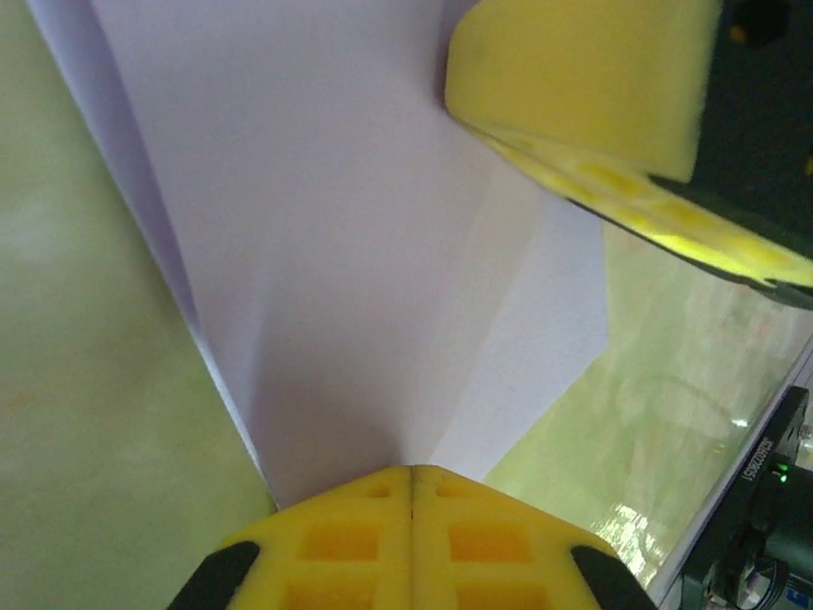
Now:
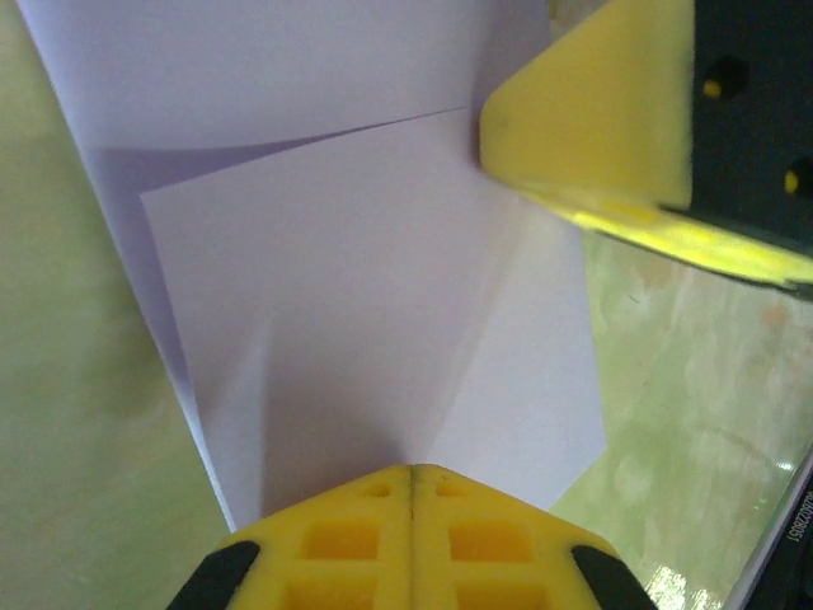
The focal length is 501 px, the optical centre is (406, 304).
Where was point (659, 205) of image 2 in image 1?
moved
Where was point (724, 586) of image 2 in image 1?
[688, 511]
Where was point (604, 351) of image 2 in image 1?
[623, 269]
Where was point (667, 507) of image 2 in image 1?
[654, 432]
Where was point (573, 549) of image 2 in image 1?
on the gripper
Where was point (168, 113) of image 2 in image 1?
out of view
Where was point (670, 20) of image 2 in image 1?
out of view
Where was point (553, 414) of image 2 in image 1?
[575, 323]
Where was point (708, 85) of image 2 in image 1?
moved
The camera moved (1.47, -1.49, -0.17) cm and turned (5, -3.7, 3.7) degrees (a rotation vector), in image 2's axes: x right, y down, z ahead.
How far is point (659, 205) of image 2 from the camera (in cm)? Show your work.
Match in image 1: it moved, so can't triangulate
Depth by eye ≈ 7.2 cm
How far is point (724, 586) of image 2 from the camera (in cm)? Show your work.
Match in image 1: (688, 511)
Lens distortion: small
Corrected for the turn = (688, 511) rotated by (-5, 3.7, -3.7) degrees = (761, 553)
Shift in x = 761 - 724 = 37 px
Pixels from centre = 761 - 406 = 355 px
Depth = (focal length * move right - pixels from centre * move ahead) / shift = (501 * 1.47 - 355 * (-0.17)) / 37 = (736.47 - (-60.35)) / 37 = 796.82 / 37 = 21.5 cm
